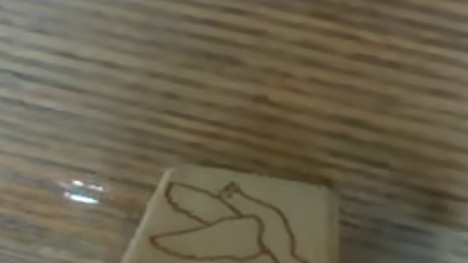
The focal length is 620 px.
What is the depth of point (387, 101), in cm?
9.8
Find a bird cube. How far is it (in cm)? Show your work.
Location: (236, 237)
Edge pixels: (126, 256), (335, 256)
Size in pixels = 335 - 126 = 209 px
Physical size ≈ 2.9 cm
Distance = focal length · physical size / size in pixels = 620 · 2.9 / 209 = 8.6 cm
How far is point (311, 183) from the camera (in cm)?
10.5
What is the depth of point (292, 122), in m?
0.102
